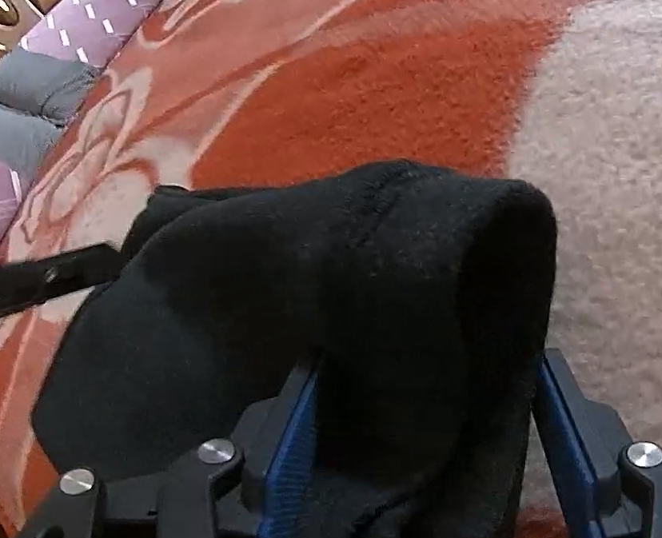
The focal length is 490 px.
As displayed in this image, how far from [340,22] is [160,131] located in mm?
234

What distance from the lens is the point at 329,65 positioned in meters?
0.33

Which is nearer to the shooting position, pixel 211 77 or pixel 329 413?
pixel 329 413

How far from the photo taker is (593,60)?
181 millimetres

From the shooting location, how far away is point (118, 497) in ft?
0.25

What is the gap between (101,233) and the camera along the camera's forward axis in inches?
17.64

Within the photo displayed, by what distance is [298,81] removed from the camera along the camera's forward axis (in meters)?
0.34

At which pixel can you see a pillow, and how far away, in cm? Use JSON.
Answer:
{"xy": [58, 41], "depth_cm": 98.6}

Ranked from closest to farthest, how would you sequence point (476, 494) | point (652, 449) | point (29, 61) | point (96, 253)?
point (652, 449)
point (476, 494)
point (96, 253)
point (29, 61)

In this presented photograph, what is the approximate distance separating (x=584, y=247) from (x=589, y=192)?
0.074 feet

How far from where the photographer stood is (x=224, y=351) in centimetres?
15.2

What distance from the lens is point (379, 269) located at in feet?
0.35

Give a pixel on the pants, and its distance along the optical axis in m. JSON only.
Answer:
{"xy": [354, 329], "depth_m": 0.115}

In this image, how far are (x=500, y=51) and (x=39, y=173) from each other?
0.95 m

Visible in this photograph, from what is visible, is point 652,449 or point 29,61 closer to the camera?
point 652,449

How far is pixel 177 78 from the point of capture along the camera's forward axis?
55.3 cm

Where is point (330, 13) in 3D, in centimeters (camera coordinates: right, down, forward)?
(-0.8, -21.7, 38.3)

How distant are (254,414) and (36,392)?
380mm

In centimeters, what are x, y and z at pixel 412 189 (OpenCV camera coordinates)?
(1.9, -1.9, 11.6)
